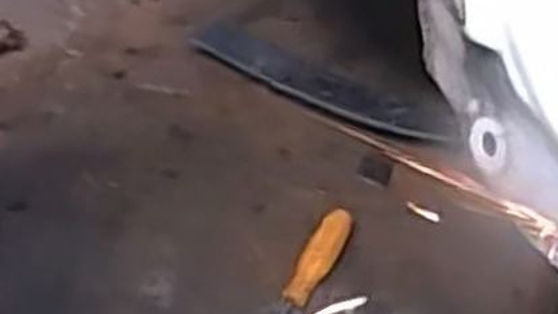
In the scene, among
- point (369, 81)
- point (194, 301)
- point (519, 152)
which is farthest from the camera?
point (369, 81)

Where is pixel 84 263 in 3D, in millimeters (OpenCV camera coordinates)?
(-153, 84, 818)

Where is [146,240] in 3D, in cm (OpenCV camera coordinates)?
(-10.6, 6.7, 82.8)

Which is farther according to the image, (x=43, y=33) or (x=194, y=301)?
(x=43, y=33)

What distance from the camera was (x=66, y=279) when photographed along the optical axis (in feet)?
2.657

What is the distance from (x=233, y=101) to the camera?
2.989ft

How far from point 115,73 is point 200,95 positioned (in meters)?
0.077

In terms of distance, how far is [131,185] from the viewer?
33.65 inches

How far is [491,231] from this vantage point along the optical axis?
33.15 inches

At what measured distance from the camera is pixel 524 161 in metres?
0.328

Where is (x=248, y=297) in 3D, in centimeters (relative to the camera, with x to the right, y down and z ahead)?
(-2.3, 10.7, 79.5)

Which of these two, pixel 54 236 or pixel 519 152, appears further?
pixel 54 236

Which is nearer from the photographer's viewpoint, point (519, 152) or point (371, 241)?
point (519, 152)

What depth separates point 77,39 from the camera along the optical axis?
3.076 ft

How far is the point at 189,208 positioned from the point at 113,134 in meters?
0.098

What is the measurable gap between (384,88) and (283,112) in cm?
9.1

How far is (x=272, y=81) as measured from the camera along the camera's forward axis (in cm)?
88.7

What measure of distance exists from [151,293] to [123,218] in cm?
7.2

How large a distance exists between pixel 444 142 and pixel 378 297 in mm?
142

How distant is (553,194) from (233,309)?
0.492m

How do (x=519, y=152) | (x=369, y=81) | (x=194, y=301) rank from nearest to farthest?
(x=519, y=152) < (x=194, y=301) < (x=369, y=81)

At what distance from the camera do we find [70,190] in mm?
846

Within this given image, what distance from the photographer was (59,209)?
2.743 feet
